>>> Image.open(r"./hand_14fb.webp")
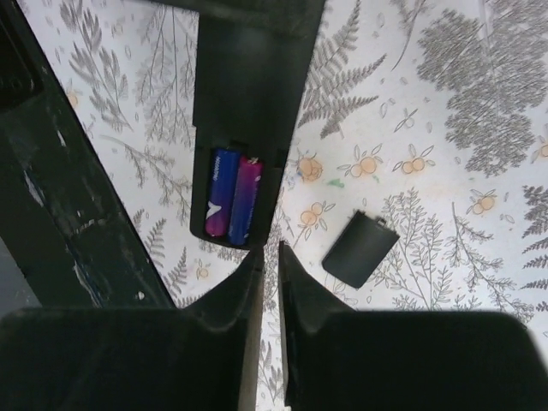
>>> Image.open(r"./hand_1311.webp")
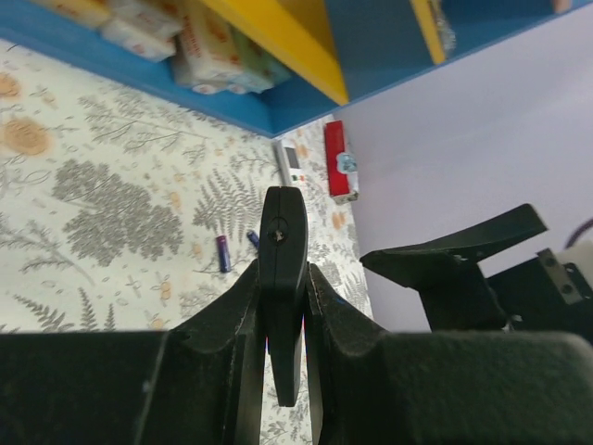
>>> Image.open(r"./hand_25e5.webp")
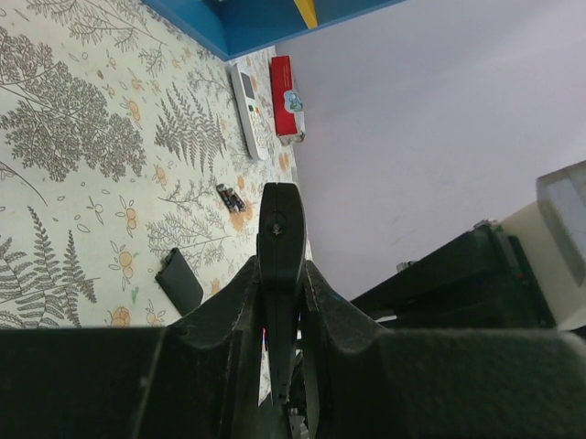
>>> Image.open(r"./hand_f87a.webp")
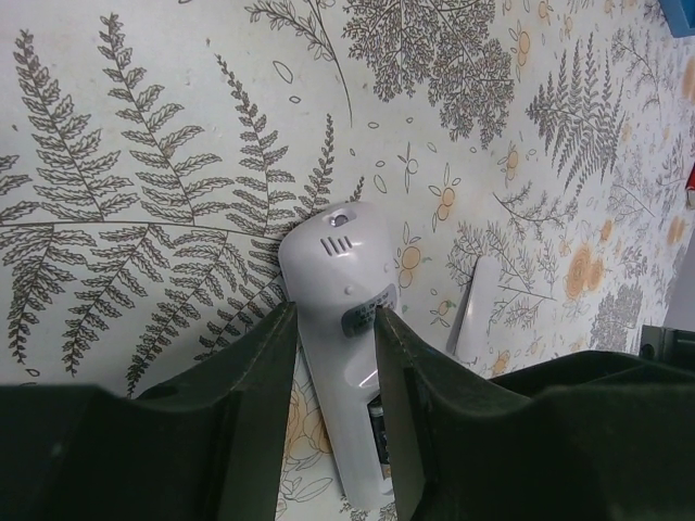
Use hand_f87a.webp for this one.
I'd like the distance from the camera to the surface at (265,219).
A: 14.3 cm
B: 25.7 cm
A
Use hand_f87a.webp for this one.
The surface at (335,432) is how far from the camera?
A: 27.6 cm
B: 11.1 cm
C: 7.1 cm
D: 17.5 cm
D
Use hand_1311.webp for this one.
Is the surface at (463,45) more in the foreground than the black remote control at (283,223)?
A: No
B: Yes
A
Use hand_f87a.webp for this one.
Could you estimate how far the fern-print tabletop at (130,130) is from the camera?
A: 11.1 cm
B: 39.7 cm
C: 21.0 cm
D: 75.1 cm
A
